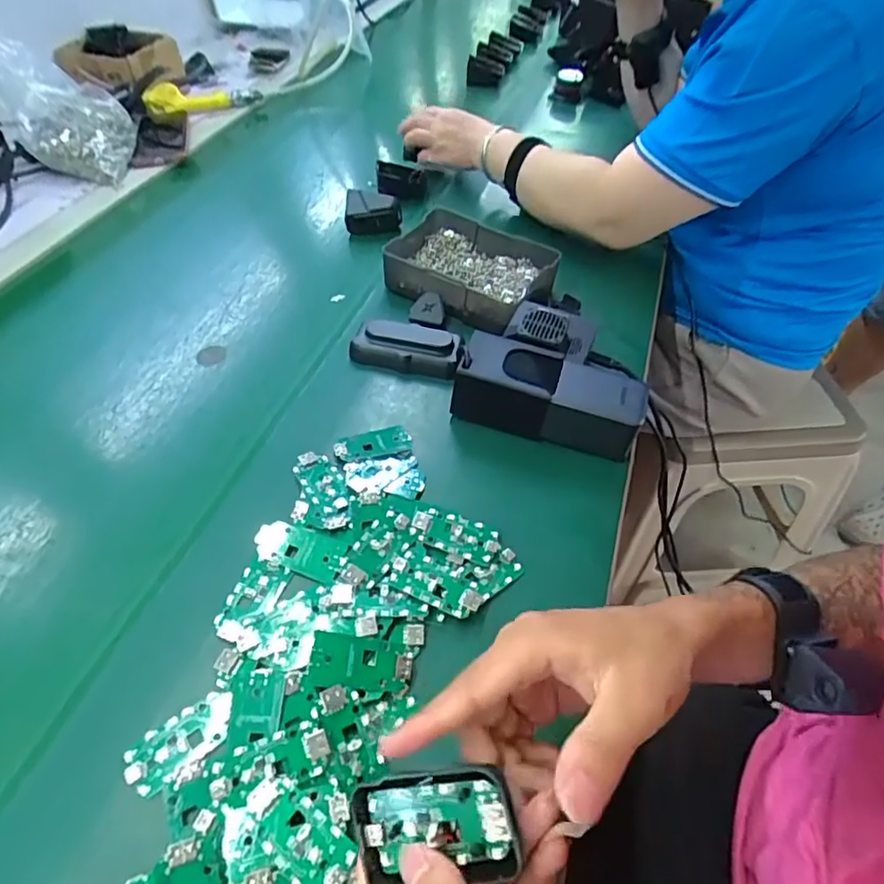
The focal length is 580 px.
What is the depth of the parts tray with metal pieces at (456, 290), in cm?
62.0
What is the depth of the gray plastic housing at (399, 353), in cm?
54.9
